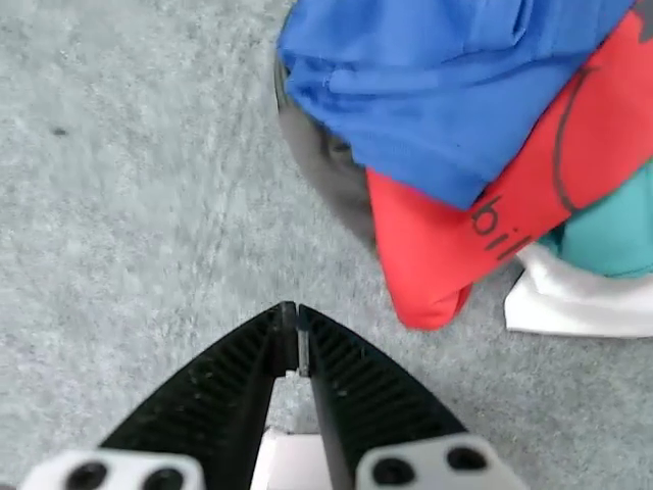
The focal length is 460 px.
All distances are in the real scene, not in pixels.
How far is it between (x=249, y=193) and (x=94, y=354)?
126 mm

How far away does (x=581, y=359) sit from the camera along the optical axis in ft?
0.848

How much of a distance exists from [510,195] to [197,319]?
17.0cm

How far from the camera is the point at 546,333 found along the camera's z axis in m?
0.254

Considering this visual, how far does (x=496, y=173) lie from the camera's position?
178 mm

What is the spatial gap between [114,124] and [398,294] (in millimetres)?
166

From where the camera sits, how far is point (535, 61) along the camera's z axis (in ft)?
0.559

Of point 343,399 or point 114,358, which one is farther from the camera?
point 114,358

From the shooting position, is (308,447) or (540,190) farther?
(308,447)

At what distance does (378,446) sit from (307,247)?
171 millimetres

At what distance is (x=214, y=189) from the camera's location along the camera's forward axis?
243mm

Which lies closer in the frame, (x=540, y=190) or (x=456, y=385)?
(x=540, y=190)

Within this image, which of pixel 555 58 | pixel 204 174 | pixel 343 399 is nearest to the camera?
pixel 343 399

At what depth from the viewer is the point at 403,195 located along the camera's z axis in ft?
0.702

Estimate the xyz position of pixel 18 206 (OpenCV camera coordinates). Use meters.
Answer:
(-0.155, -0.017, 0.245)

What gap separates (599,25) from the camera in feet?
0.523

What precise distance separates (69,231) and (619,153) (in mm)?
251

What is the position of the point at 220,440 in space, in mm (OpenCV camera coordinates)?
(-16, 35, 82)

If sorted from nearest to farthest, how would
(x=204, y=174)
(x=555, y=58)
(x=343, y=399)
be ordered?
(x=343, y=399) < (x=555, y=58) < (x=204, y=174)

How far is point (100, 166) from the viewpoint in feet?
0.789

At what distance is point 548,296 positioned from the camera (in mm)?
234

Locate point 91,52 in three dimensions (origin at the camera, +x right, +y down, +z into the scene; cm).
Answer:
(-11.0, -9.3, 23.1)

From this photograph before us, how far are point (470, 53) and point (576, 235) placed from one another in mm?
82
